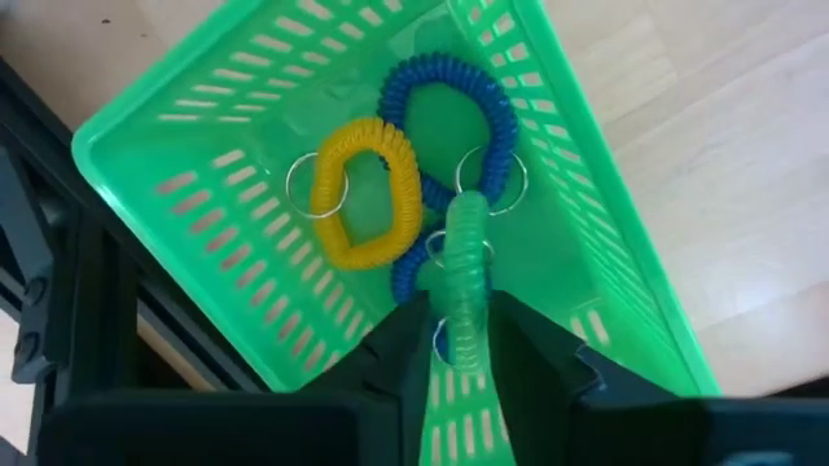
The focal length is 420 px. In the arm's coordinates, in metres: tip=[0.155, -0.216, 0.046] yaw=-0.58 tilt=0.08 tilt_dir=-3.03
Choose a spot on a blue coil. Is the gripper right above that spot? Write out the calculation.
Blue coil: pixel (447, 96)
Spot straight below the gripper: (454, 240)
Error right in the picture ≈ -0.003 m
Error up in the picture ≈ 0.049 m
Picture right, in the arm's axes = (cos(yaw), sin(yaw)) = (cos(-0.58), sin(-0.58)) = (0.836, -0.548)
Picture up, in the arm's axes = (-sin(yaw), cos(yaw)) = (0.548, 0.836)
Move = error right × picture right + error up × picture up = -0.003 × (0.836, -0.548) + 0.049 × (0.548, 0.836) = (0.024, 0.043) m
Target = tip + move = (0.155, -0.216) + (0.024, 0.043) = (0.179, -0.173) m
Distance to move = √(0.024² + 0.043²) = 0.049 m
Lined up (within 0.02 m)? 0.049 ≥ 0.02, so no
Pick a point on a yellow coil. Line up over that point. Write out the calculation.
Yellow coil: pixel (369, 194)
Spot straight below the gripper: (454, 240)
Error right in the picture ≈ -0.032 m
Error up in the picture ≈ 0.014 m
Picture right, in the arm's axes = (cos(yaw), sin(yaw)) = (cos(-0.58), sin(-0.58)) = (0.836, -0.548)
Picture up, in the arm's axes = (-sin(yaw), cos(yaw)) = (0.548, 0.836)
Move = error right × picture right + error up × picture up = -0.032 × (0.836, -0.548) + 0.014 × (0.548, 0.836) = (-0.019, 0.029) m
Target = tip + move = (0.155, -0.216) + (-0.019, 0.029) = (0.136, -0.187) m
Distance to move = √((-0.019)² + 0.029²) = 0.035 m
Lined up before the move (within 0.02 m)? 0.035 ≥ 0.02, so no
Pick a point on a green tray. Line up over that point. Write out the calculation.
Green tray: pixel (183, 144)
Spot straight below the gripper: (454, 240)
Error right in the picture ≈ -0.082 m
Error up in the picture ≈ 0.038 m
Picture right, in the arm's axes = (cos(yaw), sin(yaw)) = (cos(-0.58), sin(-0.58)) = (0.836, -0.548)
Picture up, in the arm's axes = (-sin(yaw), cos(yaw)) = (0.548, 0.836)
Move = error right × picture right + error up × picture up = -0.082 × (0.836, -0.548) + 0.038 × (0.548, 0.836) = (-0.048, 0.077) m
Target = tip + move = (0.155, -0.216) + (-0.048, 0.077) = (0.107, -0.139) m
Distance to move = √((-0.048)² + 0.077²) = 0.091 m
Lined up before the move (within 0.02 m)? 0.091 ≥ 0.02, so no
